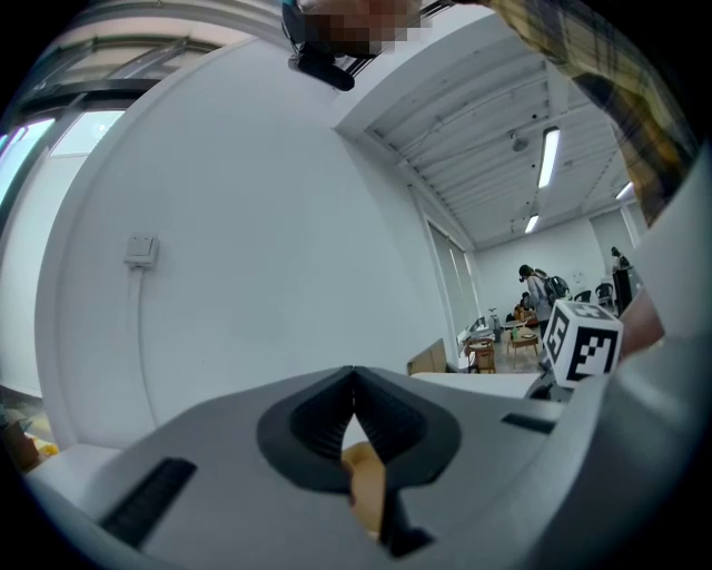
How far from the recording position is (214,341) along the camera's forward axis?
353mm

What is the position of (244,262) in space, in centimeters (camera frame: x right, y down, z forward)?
(-33.7, -6.7, 46.0)

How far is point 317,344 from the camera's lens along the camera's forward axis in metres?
0.560

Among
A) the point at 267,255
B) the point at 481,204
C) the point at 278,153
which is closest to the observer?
the point at 267,255

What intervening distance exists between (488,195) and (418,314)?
2.836 meters

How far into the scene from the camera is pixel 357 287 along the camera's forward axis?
773 mm

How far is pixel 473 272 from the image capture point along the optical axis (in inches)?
173.74

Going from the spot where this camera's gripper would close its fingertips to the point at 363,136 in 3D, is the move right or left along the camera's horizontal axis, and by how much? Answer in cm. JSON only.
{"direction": "right", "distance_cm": 7.4}

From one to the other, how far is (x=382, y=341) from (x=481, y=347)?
170.7 cm

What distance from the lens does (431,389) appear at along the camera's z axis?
2.53 inches

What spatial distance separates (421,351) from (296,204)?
3.698 feet

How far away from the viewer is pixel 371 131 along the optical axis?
1.229 metres

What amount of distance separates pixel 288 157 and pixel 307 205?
0.953 ft

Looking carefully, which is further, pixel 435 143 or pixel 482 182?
pixel 482 182

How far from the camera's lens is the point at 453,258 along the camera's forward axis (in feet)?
10.754

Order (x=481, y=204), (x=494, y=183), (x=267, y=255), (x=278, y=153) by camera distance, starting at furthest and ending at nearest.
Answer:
(x=481, y=204)
(x=494, y=183)
(x=278, y=153)
(x=267, y=255)

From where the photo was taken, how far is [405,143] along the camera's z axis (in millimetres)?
1429

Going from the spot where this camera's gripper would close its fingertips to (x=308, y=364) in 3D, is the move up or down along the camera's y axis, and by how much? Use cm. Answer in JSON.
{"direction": "down", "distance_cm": 21.5}

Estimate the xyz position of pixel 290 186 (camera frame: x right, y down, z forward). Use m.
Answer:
(-0.273, -0.424, 0.644)

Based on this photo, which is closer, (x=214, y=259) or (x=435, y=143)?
(x=214, y=259)

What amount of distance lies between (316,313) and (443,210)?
9.610 ft

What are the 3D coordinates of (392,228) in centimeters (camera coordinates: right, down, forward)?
(28.2, -40.5, 117.8)

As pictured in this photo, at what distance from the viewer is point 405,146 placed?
1466 millimetres

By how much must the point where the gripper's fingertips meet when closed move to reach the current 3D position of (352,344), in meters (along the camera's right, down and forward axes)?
(-0.015, 0.197, 0.556)

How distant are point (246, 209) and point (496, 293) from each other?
18.377 ft

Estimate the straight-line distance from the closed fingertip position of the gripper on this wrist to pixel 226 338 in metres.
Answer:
0.451

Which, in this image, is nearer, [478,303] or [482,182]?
[482,182]
